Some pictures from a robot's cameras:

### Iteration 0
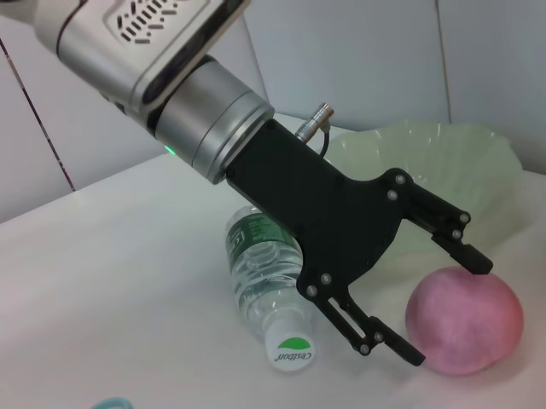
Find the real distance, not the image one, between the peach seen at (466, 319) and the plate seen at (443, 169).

I get 256 mm.

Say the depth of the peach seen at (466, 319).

Roughly 295 mm from the viewpoint.

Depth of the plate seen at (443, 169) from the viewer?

It's 523 mm away.


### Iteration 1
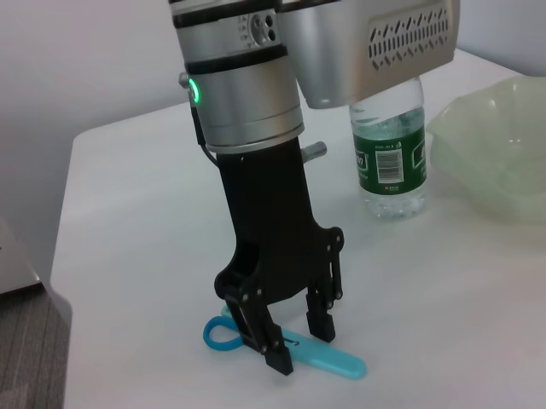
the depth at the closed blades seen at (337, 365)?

About 335 mm.

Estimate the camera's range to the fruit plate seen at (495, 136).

That's 505 mm.

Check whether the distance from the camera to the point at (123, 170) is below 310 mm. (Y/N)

N


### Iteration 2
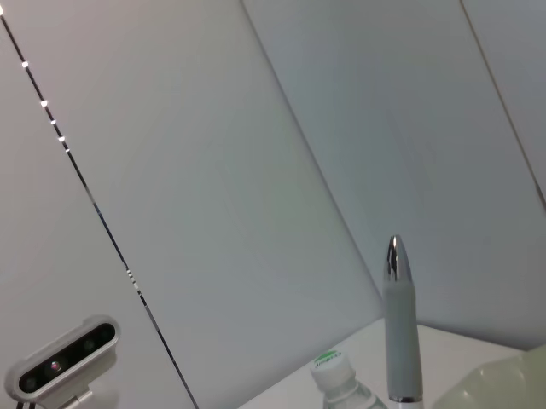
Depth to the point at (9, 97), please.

The camera is 786 mm from the point at (9, 97).

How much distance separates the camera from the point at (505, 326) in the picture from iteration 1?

Close to 342 mm.

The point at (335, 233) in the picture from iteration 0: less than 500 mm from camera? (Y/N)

Y

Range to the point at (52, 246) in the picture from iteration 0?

It's 651 mm away.

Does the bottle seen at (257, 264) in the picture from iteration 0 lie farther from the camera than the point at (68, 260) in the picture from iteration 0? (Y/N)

N

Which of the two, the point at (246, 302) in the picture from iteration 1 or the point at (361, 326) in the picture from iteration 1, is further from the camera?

It would be the point at (361, 326) in the picture from iteration 1.

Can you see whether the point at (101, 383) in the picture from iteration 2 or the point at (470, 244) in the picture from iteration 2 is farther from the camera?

The point at (101, 383) in the picture from iteration 2 is the farther one.

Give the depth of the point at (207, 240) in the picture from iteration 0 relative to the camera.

Roughly 562 mm from the viewpoint.

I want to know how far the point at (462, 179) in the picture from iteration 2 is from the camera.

The depth is 613 mm.

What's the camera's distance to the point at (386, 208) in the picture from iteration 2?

About 773 mm.

